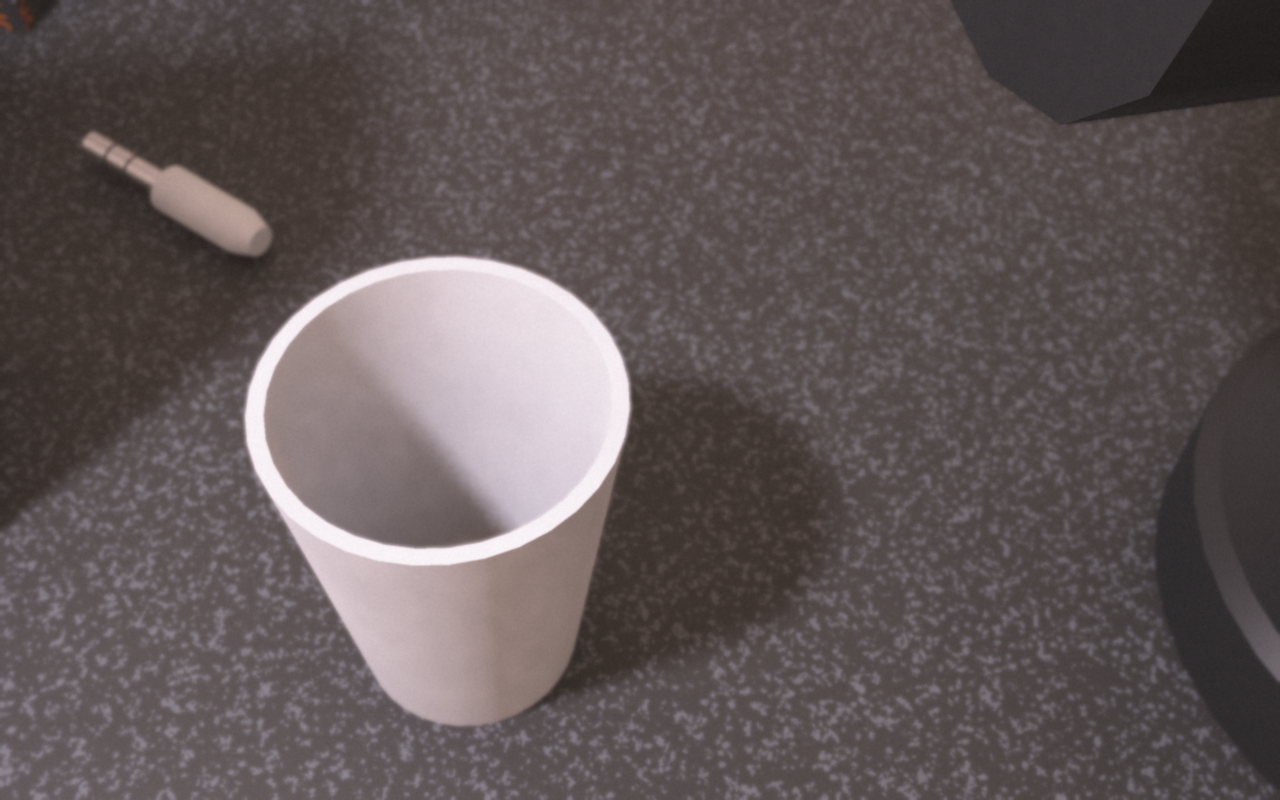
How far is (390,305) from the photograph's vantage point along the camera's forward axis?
10.87 inches

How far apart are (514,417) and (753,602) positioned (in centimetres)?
7.2

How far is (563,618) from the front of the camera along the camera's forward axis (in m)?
0.28

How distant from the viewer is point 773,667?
0.32m

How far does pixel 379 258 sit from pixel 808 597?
5.72 inches

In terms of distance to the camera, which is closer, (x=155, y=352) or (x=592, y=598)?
(x=592, y=598)

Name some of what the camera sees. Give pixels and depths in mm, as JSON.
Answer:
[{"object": "cup", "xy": [446, 459], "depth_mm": 311}]

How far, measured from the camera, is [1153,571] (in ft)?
1.10

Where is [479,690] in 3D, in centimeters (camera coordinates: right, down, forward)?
(-3.2, 5.7, 29.1)

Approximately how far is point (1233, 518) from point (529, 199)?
197 mm

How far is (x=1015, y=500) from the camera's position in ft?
1.14

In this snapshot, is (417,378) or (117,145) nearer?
(417,378)

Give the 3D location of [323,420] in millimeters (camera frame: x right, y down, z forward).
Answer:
(-60, 4, 280)

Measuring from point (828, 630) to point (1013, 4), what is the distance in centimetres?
16.1

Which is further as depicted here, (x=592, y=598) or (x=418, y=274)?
(x=592, y=598)

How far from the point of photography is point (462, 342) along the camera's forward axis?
0.29 meters

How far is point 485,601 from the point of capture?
25.2cm

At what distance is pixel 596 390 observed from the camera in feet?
0.88
